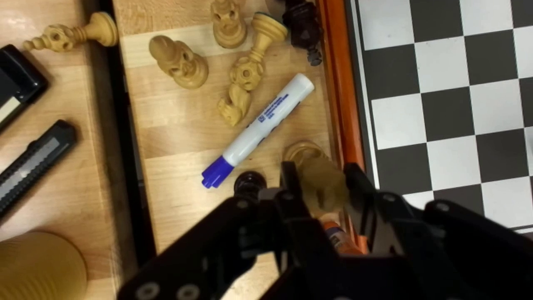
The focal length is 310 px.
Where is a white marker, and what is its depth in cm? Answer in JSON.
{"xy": [267, 121], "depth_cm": 24.1}
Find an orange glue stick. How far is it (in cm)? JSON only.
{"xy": [341, 237], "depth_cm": 23.8}
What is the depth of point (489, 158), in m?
0.24
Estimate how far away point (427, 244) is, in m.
0.09
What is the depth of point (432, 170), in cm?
24.4
